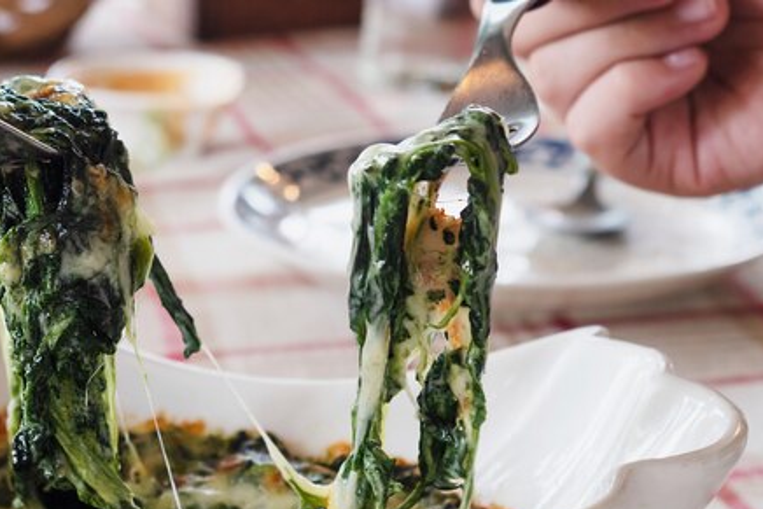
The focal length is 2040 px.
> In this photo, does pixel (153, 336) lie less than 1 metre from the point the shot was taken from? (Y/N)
Y
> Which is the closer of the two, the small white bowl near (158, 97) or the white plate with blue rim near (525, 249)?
white plate with blue rim
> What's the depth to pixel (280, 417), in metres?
0.521
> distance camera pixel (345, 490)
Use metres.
0.469
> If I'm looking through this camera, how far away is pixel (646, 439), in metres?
0.482
